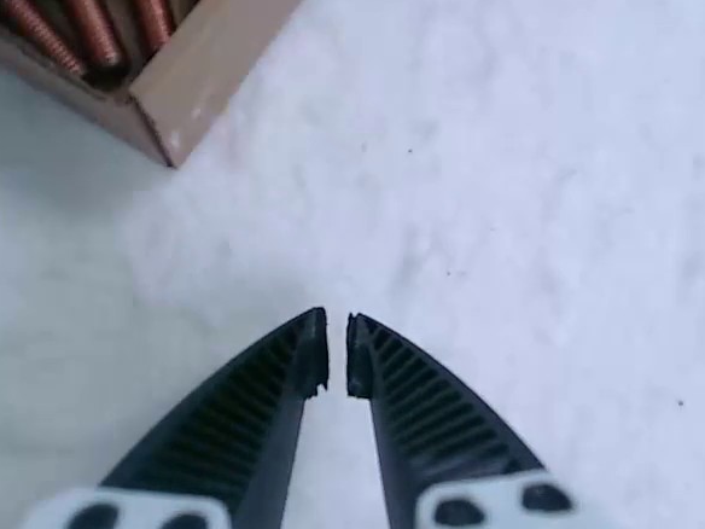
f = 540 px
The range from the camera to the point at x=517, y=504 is 76 mm.
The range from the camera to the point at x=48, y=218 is 174 mm.
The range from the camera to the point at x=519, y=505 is 76 mm.
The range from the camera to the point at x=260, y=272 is 178 mm.
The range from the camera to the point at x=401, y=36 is 204 mm.
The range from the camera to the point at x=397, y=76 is 200 mm.
